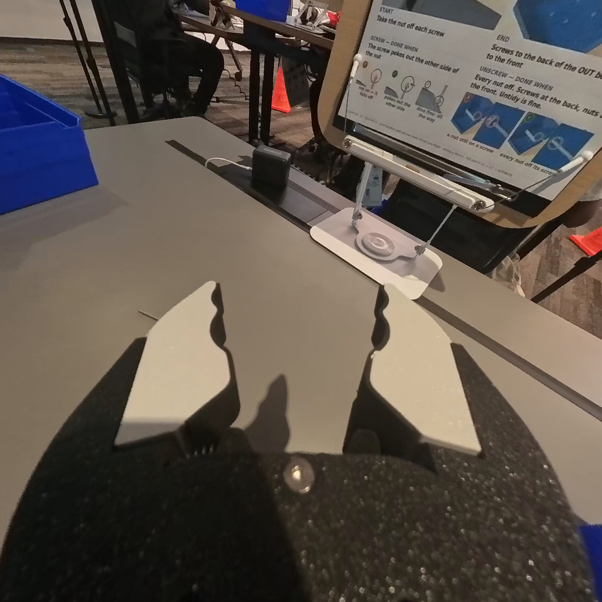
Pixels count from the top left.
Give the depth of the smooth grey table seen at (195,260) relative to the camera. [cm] Approximately 37.8 centimetres
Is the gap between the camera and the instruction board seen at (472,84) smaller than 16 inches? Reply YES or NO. YES
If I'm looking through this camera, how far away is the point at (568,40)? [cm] Approximately 22.6 centimetres
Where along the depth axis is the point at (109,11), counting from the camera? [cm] Approximately 86.4 centimetres
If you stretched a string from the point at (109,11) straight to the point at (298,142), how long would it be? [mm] Approximately 2079 millimetres
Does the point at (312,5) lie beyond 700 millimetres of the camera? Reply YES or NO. YES
